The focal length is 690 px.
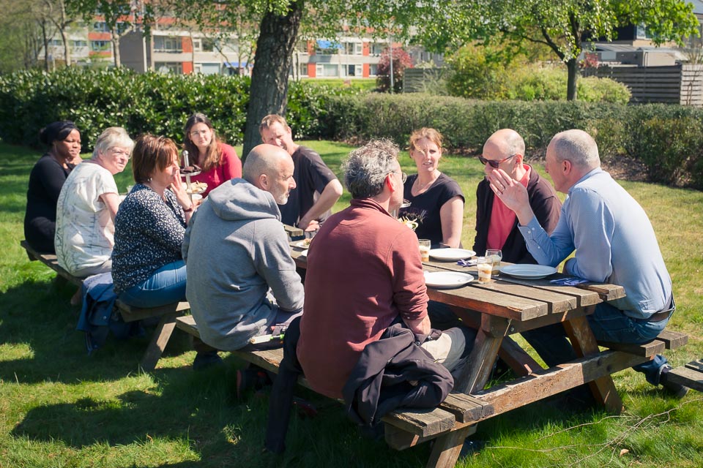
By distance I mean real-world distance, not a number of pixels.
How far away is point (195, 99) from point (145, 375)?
42.5 feet

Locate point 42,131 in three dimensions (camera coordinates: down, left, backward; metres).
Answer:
(-0.97, 2.93, -6.57)

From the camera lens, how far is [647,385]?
4.24m

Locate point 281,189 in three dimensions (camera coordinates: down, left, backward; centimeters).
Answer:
(-25, 39, -385)

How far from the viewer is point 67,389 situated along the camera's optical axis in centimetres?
449

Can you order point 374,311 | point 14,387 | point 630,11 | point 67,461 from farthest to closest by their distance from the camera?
point 630,11
point 14,387
point 67,461
point 374,311

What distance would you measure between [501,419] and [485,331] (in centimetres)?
63

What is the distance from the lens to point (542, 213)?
4480 mm

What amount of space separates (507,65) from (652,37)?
4.14 meters

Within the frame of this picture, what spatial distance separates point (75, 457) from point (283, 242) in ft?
5.09

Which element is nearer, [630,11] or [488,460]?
[488,460]

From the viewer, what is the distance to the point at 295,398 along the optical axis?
12.8ft

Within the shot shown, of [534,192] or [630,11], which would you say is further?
[630,11]

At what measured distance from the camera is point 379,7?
11.0 meters

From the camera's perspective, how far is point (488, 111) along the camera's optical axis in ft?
48.8

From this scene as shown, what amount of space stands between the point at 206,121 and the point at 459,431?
4.33 meters

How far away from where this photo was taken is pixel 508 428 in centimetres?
367

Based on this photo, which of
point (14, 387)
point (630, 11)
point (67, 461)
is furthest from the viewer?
point (630, 11)

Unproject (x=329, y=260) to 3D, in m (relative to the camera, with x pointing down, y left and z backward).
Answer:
(0.11, 0.10, -2.98)

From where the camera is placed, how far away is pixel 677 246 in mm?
7656

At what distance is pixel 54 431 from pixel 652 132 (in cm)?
1047

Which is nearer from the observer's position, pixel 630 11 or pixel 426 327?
pixel 426 327

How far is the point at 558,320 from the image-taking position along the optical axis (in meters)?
3.51
